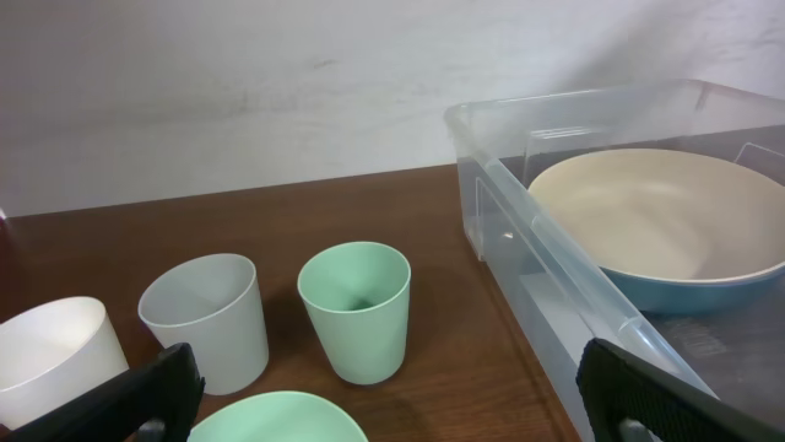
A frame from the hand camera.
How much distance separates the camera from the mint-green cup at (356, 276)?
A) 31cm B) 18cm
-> A)
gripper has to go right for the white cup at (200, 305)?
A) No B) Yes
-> A)
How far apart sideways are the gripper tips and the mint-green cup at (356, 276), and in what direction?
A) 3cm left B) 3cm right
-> A)
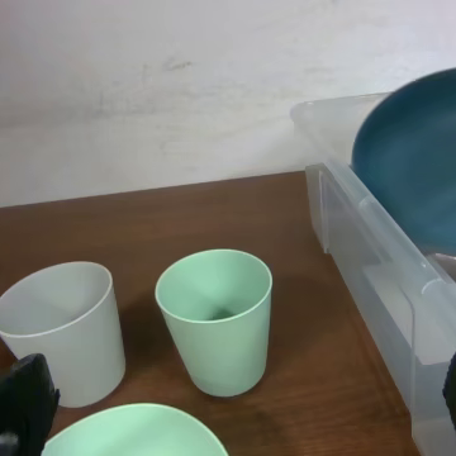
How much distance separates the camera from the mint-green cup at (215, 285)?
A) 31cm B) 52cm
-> A)
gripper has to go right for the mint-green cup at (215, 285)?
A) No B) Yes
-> A)
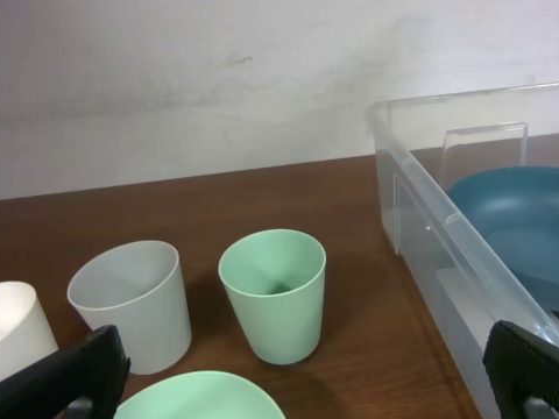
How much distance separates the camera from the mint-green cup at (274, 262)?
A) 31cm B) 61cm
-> A)
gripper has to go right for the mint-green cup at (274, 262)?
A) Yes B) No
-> B)
